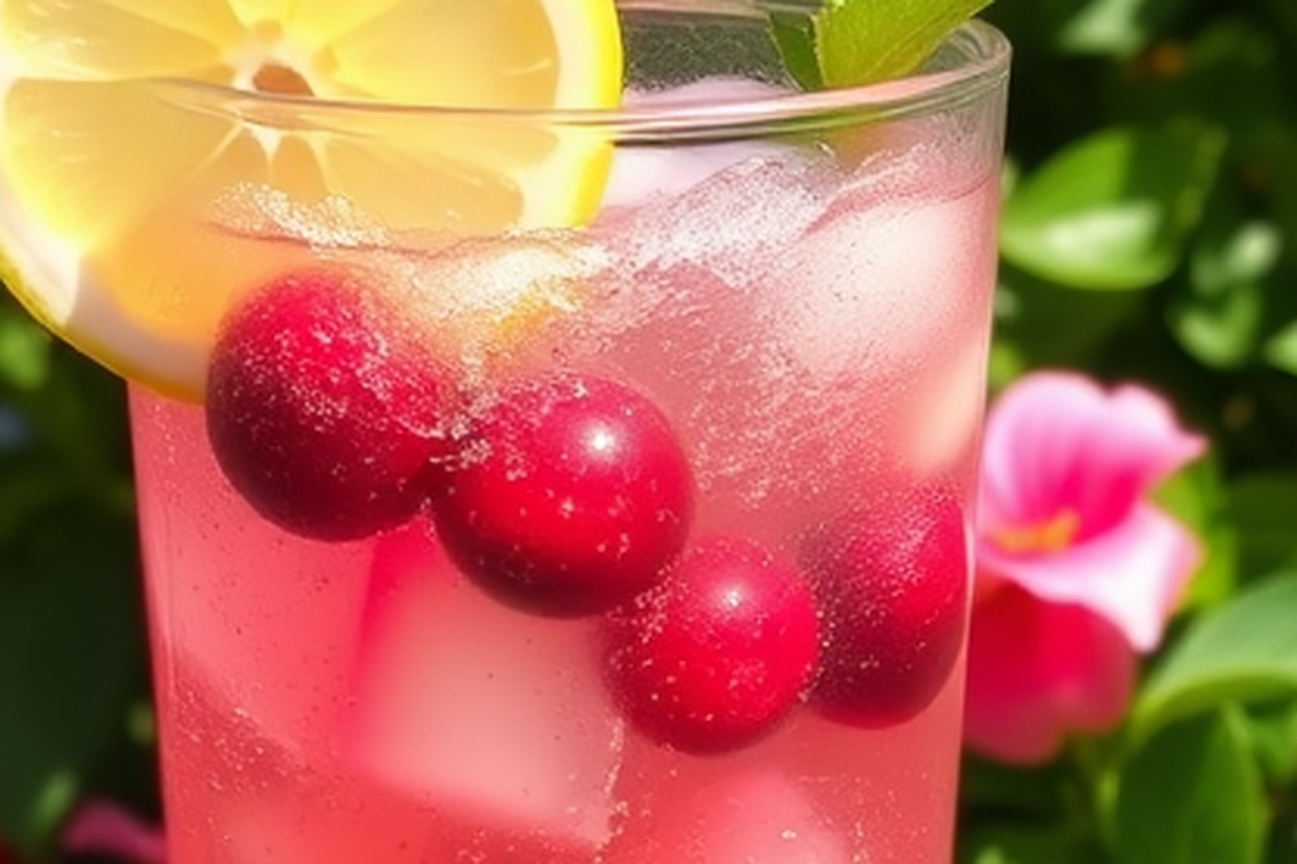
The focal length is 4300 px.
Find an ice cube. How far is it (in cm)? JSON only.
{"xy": [478, 703], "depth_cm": 33.1}
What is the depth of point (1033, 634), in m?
0.424
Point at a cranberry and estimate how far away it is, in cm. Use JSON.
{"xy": [322, 407], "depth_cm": 31.9}
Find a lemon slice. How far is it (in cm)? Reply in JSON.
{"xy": [257, 38], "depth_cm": 34.7}
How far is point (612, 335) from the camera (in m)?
0.325
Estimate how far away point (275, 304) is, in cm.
32.3
